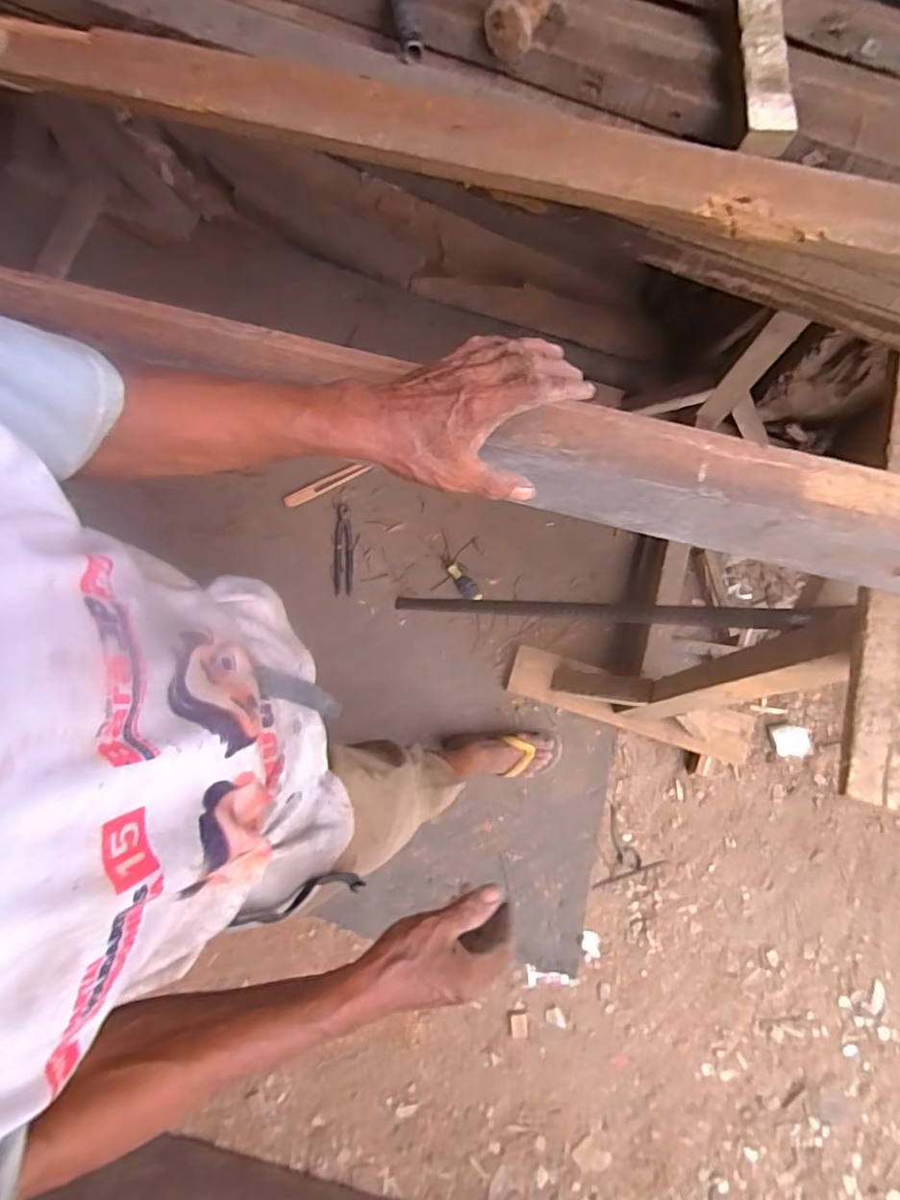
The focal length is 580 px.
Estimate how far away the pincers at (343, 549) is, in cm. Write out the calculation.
Endpoints: (341, 503), (339, 595)
Real span ≈ 22.4 cm
Apparent span = √((341 - 339)² + (595 - 503)²) = 92 px
Depth = focal length · real span / apparent span = 580 · 22.4 / 92 = 141.2 cm
